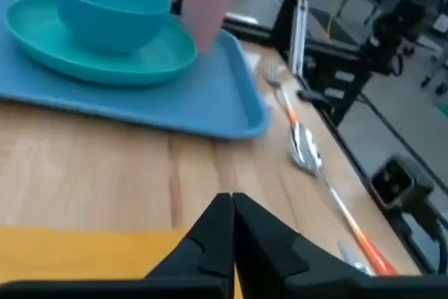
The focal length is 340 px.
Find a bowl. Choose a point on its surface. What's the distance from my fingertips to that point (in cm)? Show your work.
Where the fingertips would meet: at (227, 205), depth ~ 11.0 cm
Bowl: at (114, 10), depth ~ 38.7 cm
Forward = object depth - fingertip depth = 38.7 - 11.0 = 27.7 cm
Right of the fingertips ~ -10.5 cm
Down from the fingertips ~ -17.5 cm
Straight-line distance = sqrt(forward**2 + right**2 + down**2) = sqrt(27.7**2 + (-10.5)**2 + (-17.5)**2) = 34.4 cm
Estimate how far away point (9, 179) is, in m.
0.27
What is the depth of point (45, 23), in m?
0.48
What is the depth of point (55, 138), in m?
0.32
